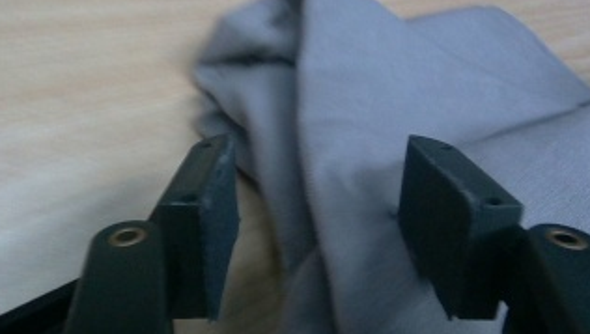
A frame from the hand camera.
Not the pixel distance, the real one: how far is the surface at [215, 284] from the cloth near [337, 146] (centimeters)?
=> Estimated: 5.4 cm.
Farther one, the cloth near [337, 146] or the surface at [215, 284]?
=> It would be the cloth near [337, 146].
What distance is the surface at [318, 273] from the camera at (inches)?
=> I'd say 4.0 in.
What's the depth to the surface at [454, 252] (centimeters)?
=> That's 7.7 cm.
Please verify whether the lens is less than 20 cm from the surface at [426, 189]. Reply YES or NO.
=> YES.
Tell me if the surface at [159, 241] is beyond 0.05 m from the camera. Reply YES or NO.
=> YES.
